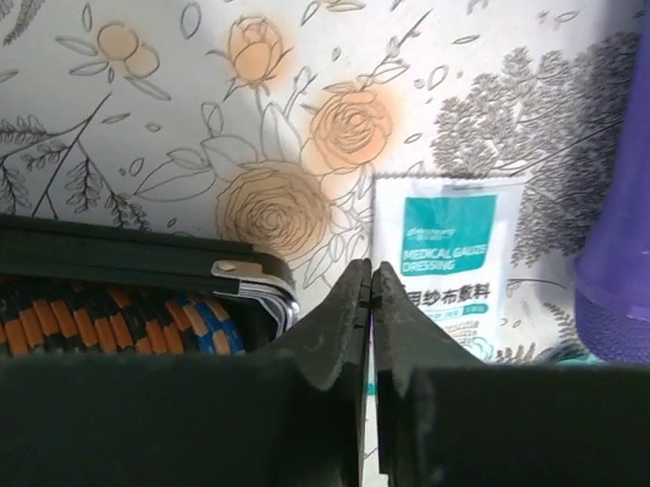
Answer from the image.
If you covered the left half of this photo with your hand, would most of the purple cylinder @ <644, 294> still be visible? yes
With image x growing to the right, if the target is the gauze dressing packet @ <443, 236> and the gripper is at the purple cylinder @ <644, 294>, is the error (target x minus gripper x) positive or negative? negative
